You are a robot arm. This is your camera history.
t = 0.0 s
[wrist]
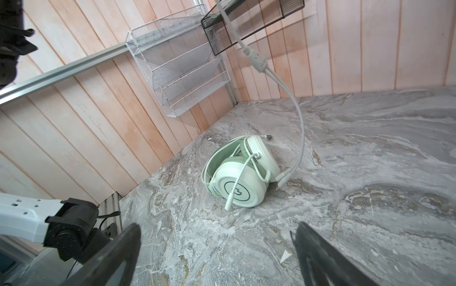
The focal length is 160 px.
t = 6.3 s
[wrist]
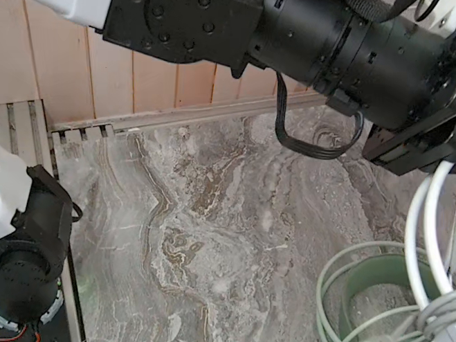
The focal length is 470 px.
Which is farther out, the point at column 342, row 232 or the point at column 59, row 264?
The point at column 342, row 232 sits farther back.

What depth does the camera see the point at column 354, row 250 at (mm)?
I'd say 576 millimetres.

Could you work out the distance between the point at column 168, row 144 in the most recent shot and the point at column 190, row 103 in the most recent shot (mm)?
I'd say 155 millimetres.

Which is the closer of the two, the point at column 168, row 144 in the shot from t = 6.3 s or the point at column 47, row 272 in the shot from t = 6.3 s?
That would be the point at column 47, row 272 in the shot from t = 6.3 s.

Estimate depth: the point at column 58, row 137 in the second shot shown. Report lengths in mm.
Somewhere near 657 millimetres.

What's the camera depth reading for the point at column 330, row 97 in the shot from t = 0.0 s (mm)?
About 508 millimetres from the camera.

